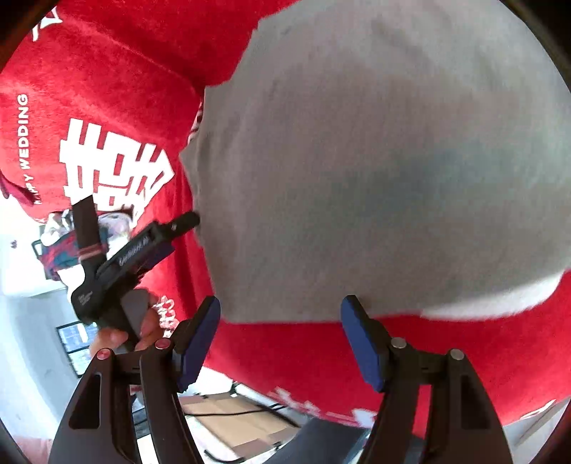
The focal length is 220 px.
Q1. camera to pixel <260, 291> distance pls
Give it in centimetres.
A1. Its depth is about 18.9 centimetres.

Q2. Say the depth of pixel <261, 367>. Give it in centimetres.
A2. Around 22.9 centimetres.

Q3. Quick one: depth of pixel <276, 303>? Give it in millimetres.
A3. 181 millimetres, roughly.

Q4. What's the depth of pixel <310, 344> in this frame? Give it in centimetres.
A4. 16.9 centimetres.

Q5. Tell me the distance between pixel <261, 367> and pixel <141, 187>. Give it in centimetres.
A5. Best guess: 53.6 centimetres.

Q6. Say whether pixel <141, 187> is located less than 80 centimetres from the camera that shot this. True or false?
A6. True.

